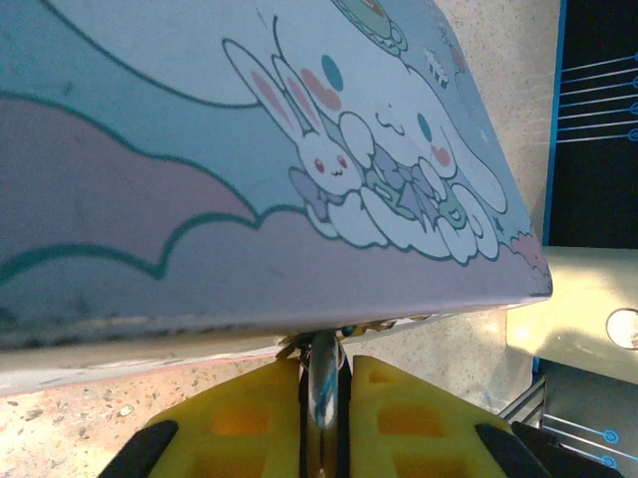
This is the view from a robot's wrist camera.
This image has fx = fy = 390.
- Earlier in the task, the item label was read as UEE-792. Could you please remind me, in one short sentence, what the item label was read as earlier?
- The item label was read as UEE-792.
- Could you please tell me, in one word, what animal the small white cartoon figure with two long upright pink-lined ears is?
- Rabbit
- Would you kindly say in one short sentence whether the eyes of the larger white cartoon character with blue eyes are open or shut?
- The character's eyes are open.
- depth check: pixel (370, 347) vs pixel (308, 135), which is farther
- pixel (370, 347)
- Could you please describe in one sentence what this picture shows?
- Yellow gripper fingers are at the edge of a blue and purple object decorated with white cartoon characters, above a speckled surface.
